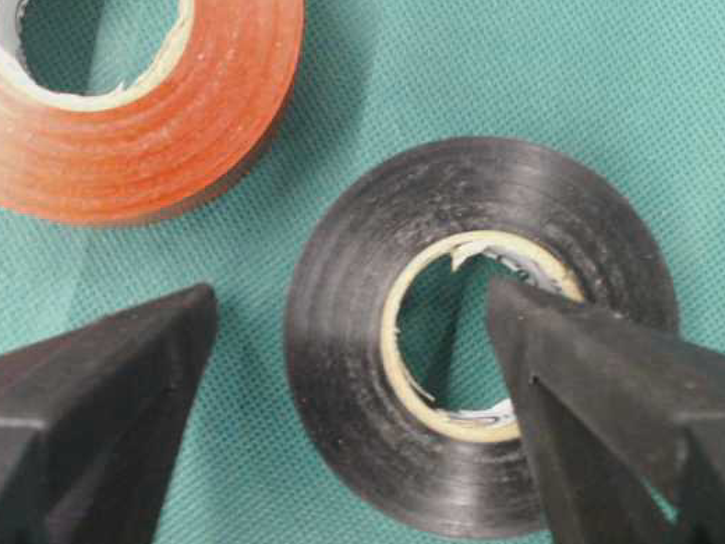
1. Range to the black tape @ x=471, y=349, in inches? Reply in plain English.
The camera sees the black tape @ x=471, y=349 at a depth of 6.9 inches.
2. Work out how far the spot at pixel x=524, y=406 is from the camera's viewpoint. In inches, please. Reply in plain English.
From the viewpoint of this photo, the spot at pixel x=524, y=406 is 5.7 inches away.
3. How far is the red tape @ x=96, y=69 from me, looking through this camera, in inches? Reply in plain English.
The depth of the red tape @ x=96, y=69 is 6.7 inches.
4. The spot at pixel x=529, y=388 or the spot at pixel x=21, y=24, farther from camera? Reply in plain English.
As for the spot at pixel x=529, y=388 and the spot at pixel x=21, y=24, the farther away is the spot at pixel x=21, y=24.
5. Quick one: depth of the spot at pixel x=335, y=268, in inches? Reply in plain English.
The spot at pixel x=335, y=268 is at a depth of 6.1 inches.
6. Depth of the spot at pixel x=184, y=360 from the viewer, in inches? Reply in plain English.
Looking through the camera, the spot at pixel x=184, y=360 is about 5.5 inches away.
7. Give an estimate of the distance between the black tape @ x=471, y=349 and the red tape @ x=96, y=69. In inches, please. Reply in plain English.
Measured in 3D, the distance from the black tape @ x=471, y=349 to the red tape @ x=96, y=69 is 3.5 inches.
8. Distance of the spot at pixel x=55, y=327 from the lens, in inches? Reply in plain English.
In camera coordinates, the spot at pixel x=55, y=327 has a depth of 6.7 inches.
